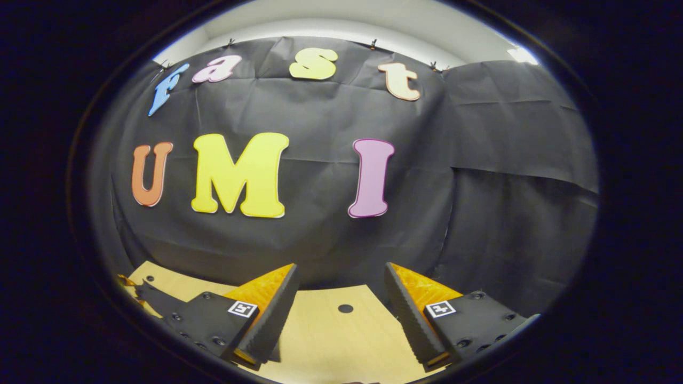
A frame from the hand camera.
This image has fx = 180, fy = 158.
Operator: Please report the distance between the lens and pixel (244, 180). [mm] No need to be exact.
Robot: 517mm
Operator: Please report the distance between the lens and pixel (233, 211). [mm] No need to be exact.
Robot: 513mm
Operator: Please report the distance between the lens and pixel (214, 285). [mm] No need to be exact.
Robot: 484mm
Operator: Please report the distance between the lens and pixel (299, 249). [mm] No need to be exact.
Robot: 591mm
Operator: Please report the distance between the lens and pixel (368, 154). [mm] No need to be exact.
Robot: 647mm
